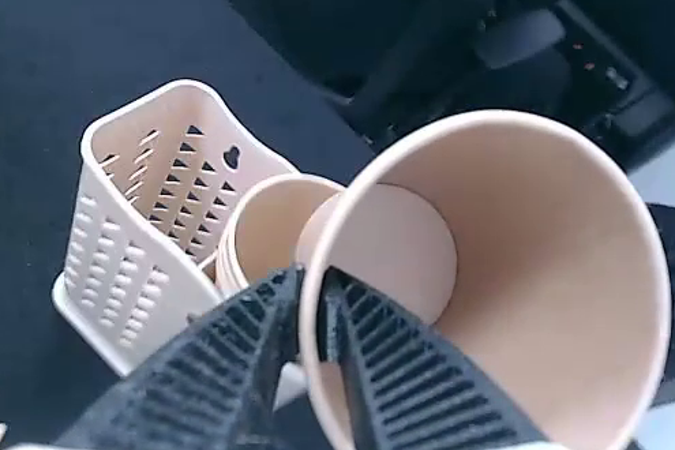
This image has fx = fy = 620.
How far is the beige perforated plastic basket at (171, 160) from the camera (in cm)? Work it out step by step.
Actual size ≈ 15.4 cm
Edges: (61, 312), (239, 124)
Size in the image = sqrt((239 - 61)^2 + (312 - 124)^2) = 259 px
Distance from the camera = focal length * actual size / size in the image = 620 * 15.4 / 259 = 36.9 cm
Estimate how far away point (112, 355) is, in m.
0.362
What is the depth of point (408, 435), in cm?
8.6
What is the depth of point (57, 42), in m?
0.456
